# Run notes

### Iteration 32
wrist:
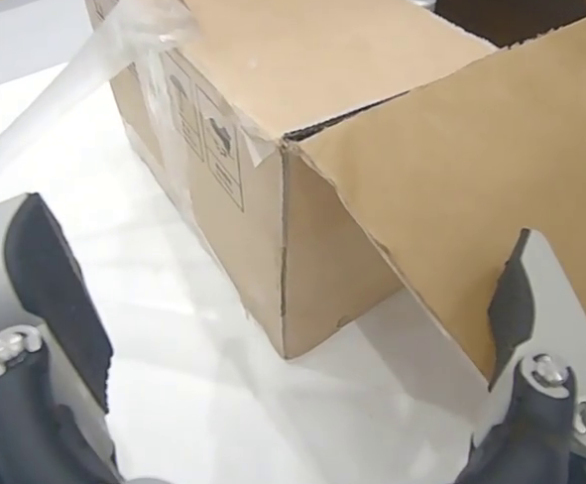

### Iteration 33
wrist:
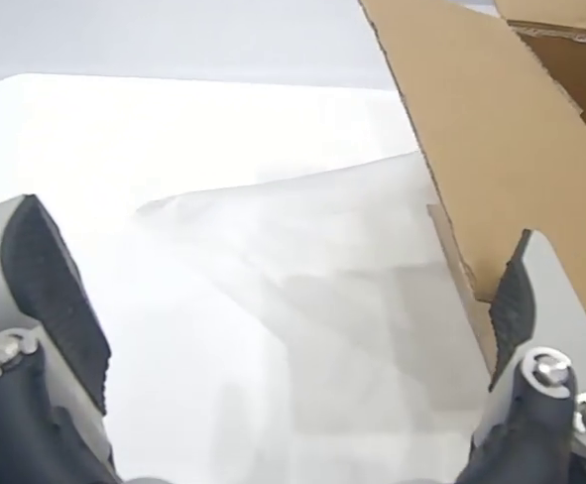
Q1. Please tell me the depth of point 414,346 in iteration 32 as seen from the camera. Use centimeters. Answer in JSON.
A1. {"answer_cm": 28.5}


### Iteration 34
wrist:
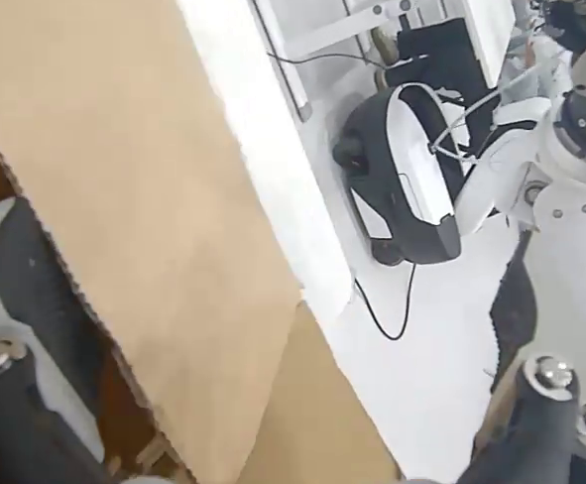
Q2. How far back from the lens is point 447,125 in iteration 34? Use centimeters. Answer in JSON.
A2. {"answer_cm": 188.7}

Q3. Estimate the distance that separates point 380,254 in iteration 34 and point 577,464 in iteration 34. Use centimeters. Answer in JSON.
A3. {"answer_cm": 192.8}

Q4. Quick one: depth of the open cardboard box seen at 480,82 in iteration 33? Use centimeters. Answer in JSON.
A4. {"answer_cm": 21.6}

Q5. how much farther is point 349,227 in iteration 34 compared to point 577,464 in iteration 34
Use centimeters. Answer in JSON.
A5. {"answer_cm": 180.5}

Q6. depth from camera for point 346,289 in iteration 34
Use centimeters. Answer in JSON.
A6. {"answer_cm": 60.1}

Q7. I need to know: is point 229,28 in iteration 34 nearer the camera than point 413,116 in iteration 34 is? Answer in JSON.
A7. {"answer": true}

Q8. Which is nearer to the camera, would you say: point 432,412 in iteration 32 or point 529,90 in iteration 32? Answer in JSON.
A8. {"answer": "point 529,90 in iteration 32"}

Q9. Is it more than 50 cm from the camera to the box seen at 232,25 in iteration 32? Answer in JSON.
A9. {"answer": false}

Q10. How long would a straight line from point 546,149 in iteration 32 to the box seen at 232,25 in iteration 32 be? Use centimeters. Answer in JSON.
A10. {"answer_cm": 13.5}

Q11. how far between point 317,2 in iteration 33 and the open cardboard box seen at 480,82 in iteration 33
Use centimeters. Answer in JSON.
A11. {"answer_cm": 209.4}

